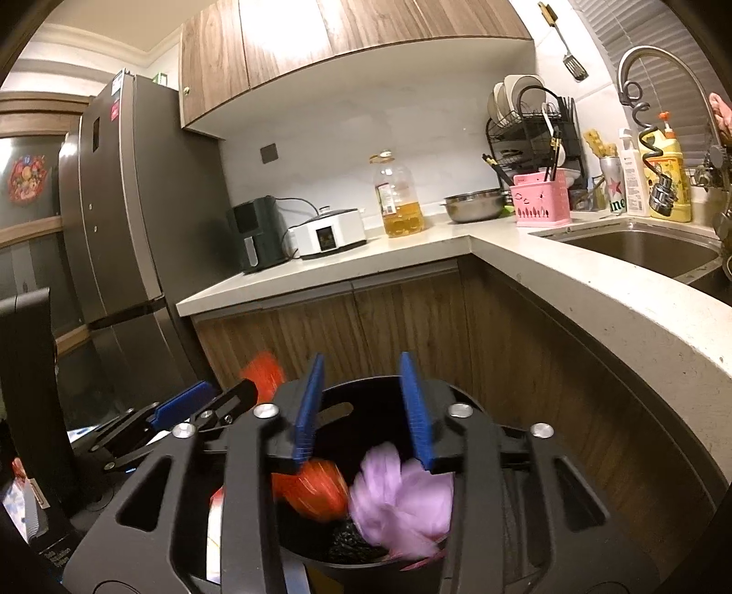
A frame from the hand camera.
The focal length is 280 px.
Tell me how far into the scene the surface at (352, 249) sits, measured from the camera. 972 millimetres
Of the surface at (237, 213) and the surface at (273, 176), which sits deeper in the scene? the surface at (273, 176)
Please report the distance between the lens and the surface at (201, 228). 1026 millimetres
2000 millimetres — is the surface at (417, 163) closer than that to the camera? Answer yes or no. yes
